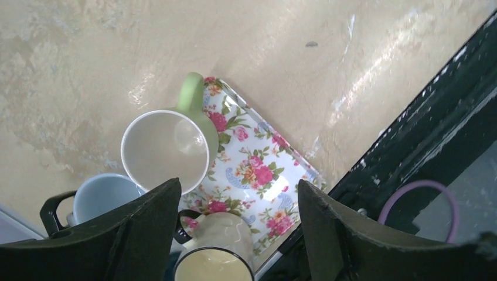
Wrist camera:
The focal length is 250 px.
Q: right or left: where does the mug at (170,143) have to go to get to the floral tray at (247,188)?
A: right
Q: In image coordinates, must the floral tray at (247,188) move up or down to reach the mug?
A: up
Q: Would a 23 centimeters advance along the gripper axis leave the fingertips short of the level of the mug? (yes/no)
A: no
